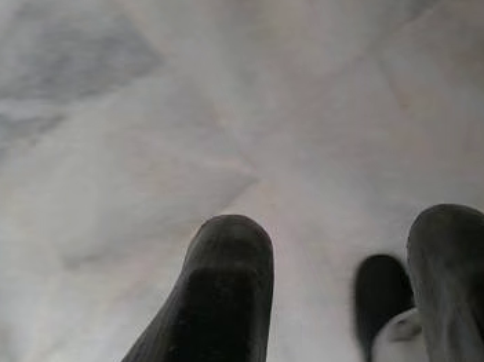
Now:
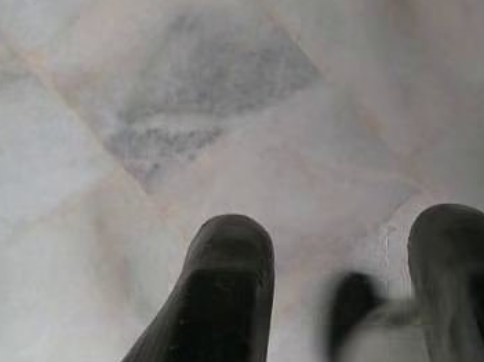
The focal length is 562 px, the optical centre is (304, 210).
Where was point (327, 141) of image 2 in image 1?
[167, 127]
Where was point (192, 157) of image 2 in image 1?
[34, 142]
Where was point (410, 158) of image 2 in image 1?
[249, 146]
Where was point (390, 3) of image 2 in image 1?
out of view
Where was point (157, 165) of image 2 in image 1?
[1, 150]
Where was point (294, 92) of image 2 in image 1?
[136, 79]
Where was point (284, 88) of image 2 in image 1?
[126, 75]
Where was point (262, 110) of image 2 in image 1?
[104, 97]
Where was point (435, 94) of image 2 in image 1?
[275, 82]
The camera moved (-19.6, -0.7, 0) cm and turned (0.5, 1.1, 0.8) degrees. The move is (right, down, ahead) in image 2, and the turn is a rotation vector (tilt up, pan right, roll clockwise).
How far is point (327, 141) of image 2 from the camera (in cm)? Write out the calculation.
Match in image 1: (167, 127)
Lens distortion: small
With the camera's turn undone = (167, 127) rotated by (-0.5, -1.1, -0.8) degrees = (155, 134)
Disparity in x = 155 - 327 = -172 px
Pixels from centre = 155 - 304 = -149 px
Depth = (focal length * move right - pixels from centre * move ahead) / disparity = (562 * (-19.6) - (-149) * 0) / (-172) = (-11015.2 - 0) / (-172) = -11015.2 / (-172) = 64.0 cm
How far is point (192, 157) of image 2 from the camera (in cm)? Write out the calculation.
Match in image 1: (34, 142)
Lens distortion: small
With the camera's turn undone = (34, 142) rotated by (-0.5, -1.1, -0.8) degrees = (20, 150)
Disparity in x = 20 - 192 = -172 px
Pixels from centre = 20 - 304 = -284 px
Depth = (focal length * move right - pixels from centre * move ahead) / disparity = (562 * (-19.6) - (-284) * 0) / (-172) = (-11015.2 - 0) / (-172) = -11015.2 / (-172) = 64.0 cm
